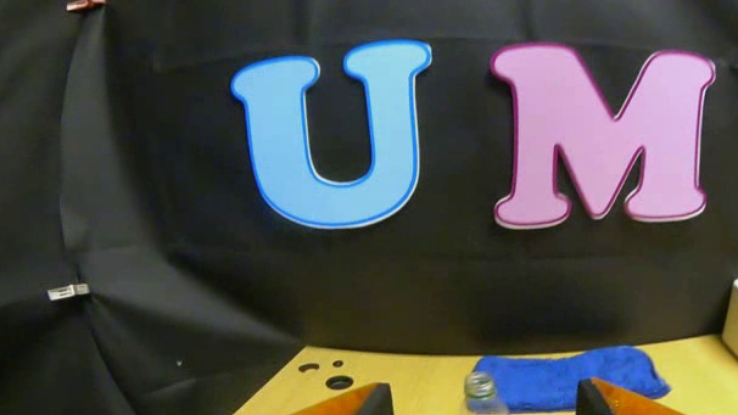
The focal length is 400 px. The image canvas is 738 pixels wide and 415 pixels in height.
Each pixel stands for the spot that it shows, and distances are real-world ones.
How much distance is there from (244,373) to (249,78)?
0.78 metres

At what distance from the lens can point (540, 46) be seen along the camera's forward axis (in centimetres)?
58.6

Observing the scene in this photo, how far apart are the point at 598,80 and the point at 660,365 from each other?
66.8 cm

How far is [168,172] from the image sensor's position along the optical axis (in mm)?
855

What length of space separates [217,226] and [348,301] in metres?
0.35

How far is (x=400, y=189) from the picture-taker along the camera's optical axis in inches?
27.96

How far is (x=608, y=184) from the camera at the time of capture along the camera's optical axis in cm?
59.4

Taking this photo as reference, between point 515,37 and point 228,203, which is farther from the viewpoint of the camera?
point 228,203

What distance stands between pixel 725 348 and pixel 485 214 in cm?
66.0

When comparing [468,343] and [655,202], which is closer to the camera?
[655,202]

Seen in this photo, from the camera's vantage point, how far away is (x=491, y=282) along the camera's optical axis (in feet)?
2.38

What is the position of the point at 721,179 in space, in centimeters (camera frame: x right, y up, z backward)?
(65.7, 6.6, -52.6)

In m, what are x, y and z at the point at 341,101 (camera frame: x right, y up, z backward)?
(-0.060, 0.218, -0.708)

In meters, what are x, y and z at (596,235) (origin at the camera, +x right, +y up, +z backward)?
(0.412, -0.060, -0.636)

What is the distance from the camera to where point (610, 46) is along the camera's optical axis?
0.55 metres

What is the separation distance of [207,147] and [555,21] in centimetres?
75.3

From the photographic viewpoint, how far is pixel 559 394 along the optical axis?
0.58 metres

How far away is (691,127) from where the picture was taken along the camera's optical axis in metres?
0.53

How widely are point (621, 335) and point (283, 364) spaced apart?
80.3cm

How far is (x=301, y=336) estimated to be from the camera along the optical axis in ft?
2.90
